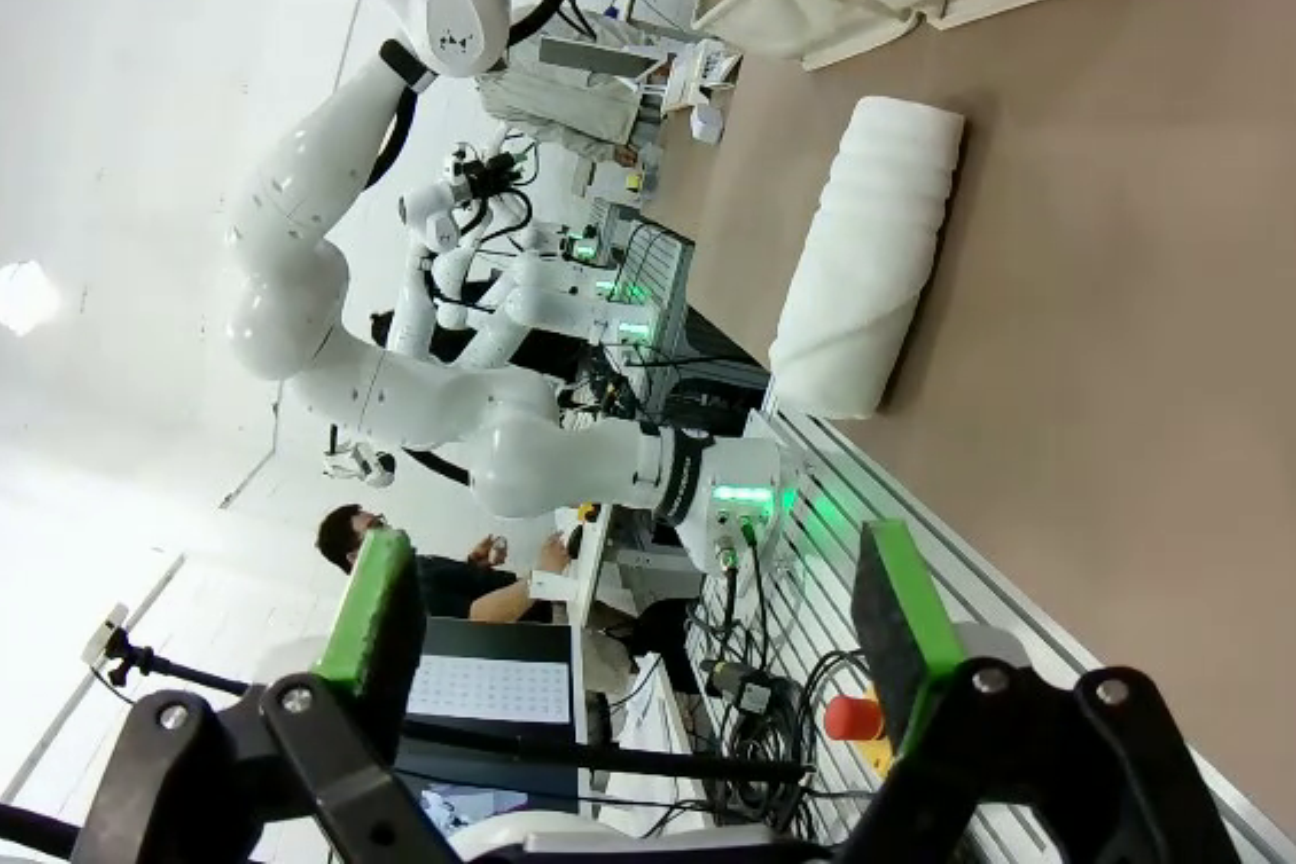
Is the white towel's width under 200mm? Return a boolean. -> True
